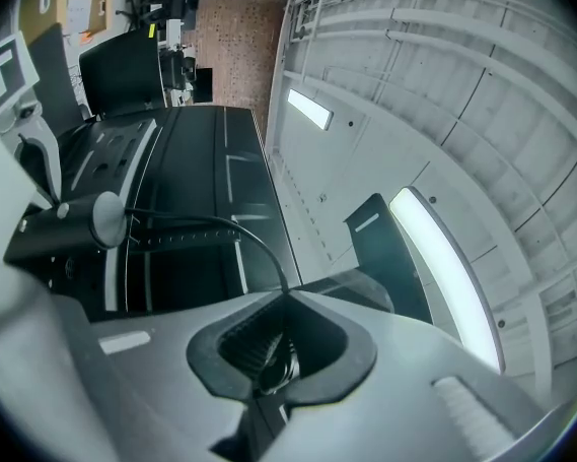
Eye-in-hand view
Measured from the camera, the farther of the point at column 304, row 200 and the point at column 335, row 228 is the point at column 304, row 200.
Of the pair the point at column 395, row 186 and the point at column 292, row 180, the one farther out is the point at column 292, row 180.
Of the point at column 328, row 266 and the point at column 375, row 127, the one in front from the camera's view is the point at column 375, row 127.
